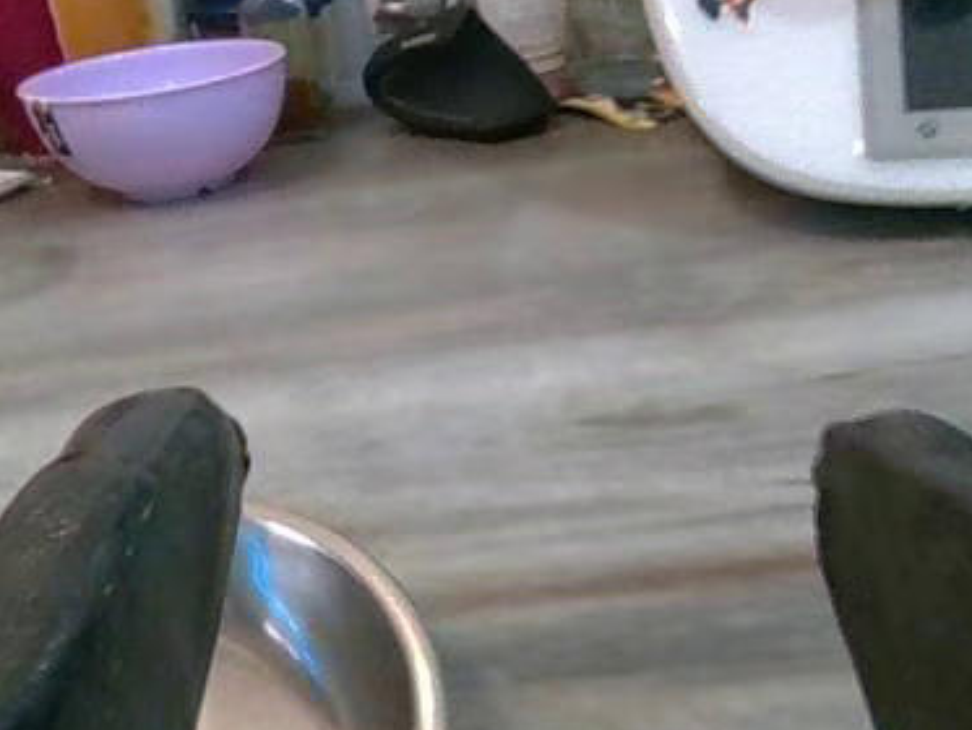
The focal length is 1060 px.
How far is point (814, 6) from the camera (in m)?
0.407
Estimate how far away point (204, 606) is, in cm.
9.1
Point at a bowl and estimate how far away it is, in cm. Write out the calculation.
Location: (157, 123)
Edges: (48, 143), (279, 103)
Size in pixels = √((279 - 48)² + (143 - 103)²) = 234 px
True size ≈ 11.5 cm
Distance from the camera = focal length × true size / size in pixels = 1060 × 11.5 / 234 = 52.1 cm
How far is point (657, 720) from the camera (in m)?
0.202
